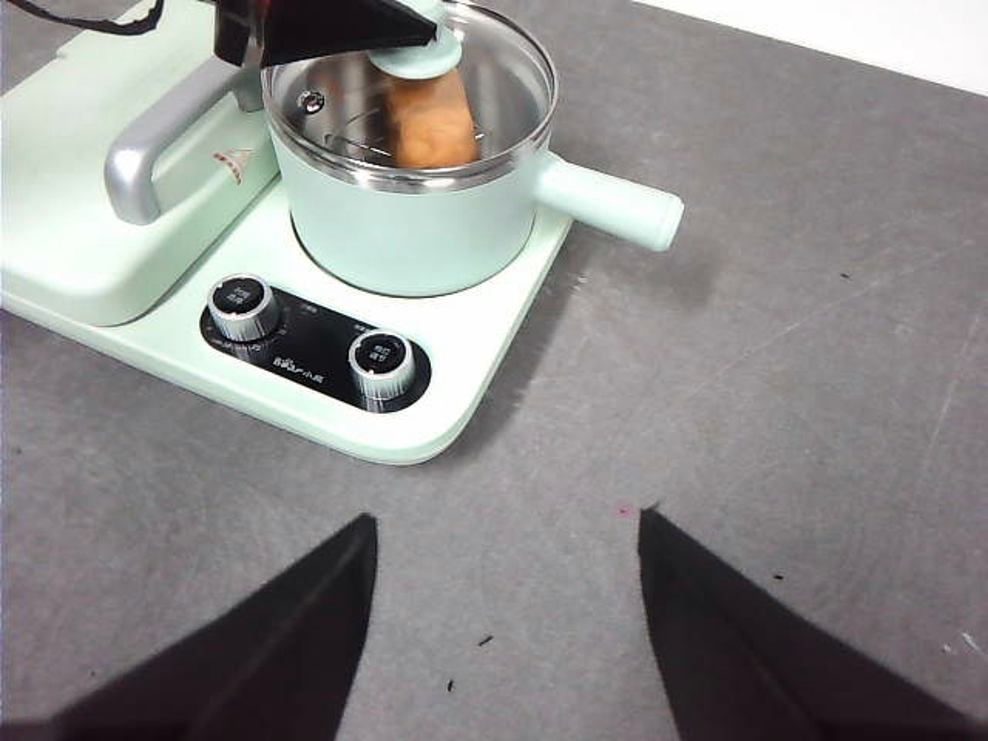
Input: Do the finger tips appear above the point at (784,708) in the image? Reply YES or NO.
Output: YES.
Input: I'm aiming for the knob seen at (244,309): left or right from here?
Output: Left.
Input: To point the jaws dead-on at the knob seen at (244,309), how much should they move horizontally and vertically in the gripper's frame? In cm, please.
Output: 13.8 centimetres left; 3.2 centimetres down.
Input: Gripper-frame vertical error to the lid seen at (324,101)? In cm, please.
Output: 7.0 centimetres up.
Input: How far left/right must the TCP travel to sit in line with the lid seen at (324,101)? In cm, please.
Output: 10.3 centimetres left.
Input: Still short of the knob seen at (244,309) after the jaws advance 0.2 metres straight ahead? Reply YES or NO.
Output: YES.
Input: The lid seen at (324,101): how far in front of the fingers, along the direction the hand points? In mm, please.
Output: 321 millimetres.
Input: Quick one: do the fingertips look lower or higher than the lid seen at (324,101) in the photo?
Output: Lower.
